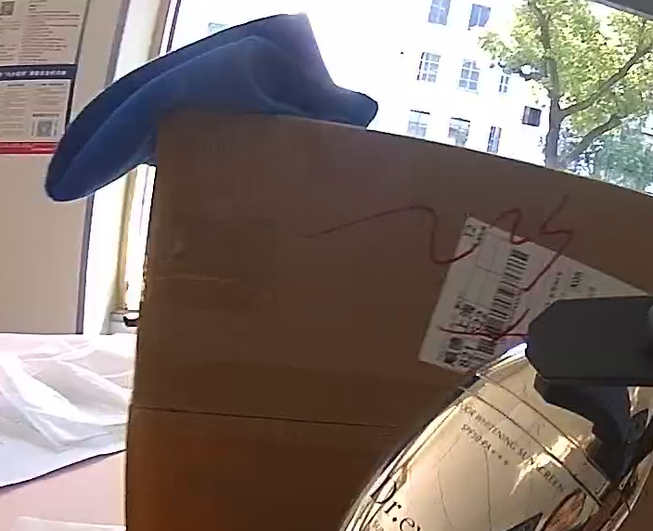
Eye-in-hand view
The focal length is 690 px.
depth of pixel x=651, y=234: 36.2 cm.
which farther pixel x=334, y=20 or pixel x=397, y=428: Pixel x=334, y=20.
pixel x=484, y=272 distance to camera: 35.0 cm.
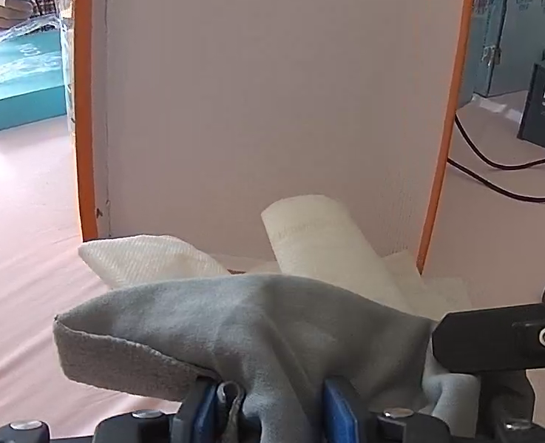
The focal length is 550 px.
depth of pixel x=415, y=26: 28.4 cm.
which farther pixel x=310, y=137 or pixel x=36, y=430: Pixel x=310, y=137.
pixel x=281, y=373 distance to camera: 13.3 cm.
